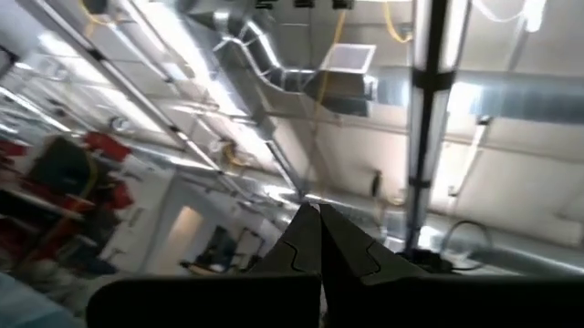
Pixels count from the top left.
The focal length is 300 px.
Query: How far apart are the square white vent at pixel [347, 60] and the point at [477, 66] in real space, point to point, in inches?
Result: ~37.2 in
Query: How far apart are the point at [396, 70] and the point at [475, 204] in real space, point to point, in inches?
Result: ~80.7 in
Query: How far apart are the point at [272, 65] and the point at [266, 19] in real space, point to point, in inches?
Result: ~16.9 in
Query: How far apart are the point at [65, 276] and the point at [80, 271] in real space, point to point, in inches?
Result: ~6.1 in
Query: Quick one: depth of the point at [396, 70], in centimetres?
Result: ~224.1 cm
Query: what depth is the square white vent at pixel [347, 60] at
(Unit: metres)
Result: ~2.427 m
